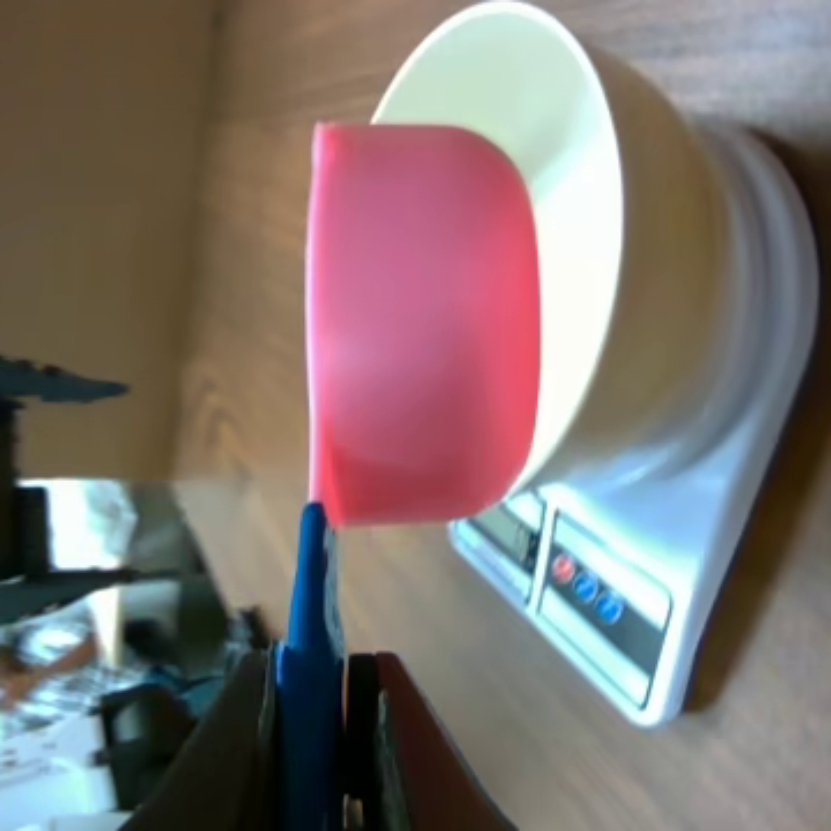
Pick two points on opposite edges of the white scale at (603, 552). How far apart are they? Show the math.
True size ≈ 19.4 cm
Edge pixels: (552, 640), (808, 220)
Size in the image = √((808 - 552)² + (640 - 220)²) = 492 px
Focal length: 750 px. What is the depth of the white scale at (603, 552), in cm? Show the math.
Depth = focal length · true size / size in the image = 750 · 19.4 / 492 = 29.6 cm
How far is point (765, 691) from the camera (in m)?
0.256
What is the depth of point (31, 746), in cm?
56.6
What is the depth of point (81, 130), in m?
0.886
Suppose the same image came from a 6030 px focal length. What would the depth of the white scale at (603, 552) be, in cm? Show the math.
Depth = focal length · true size / size in the image = 6030 · 19.4 / 492 = 237.8 cm
